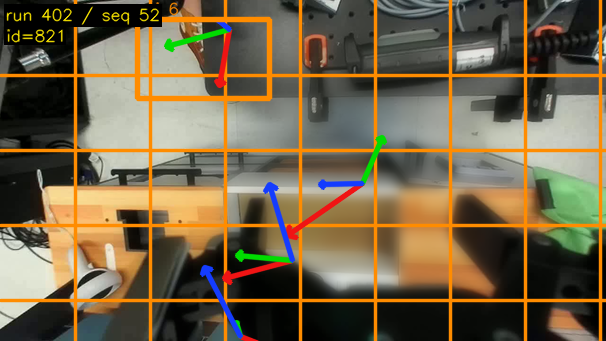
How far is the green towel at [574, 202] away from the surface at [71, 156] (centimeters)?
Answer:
157.2 cm.
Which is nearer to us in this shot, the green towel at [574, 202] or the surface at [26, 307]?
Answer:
The green towel at [574, 202].
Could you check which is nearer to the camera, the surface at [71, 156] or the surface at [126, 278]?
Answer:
The surface at [126, 278].
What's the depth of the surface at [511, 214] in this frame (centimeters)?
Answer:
59.6 cm.
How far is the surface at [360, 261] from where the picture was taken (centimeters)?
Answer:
71.8 cm.
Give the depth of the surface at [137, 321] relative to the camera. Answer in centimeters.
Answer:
8.2 cm.
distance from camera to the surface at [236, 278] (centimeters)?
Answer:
10.5 cm.
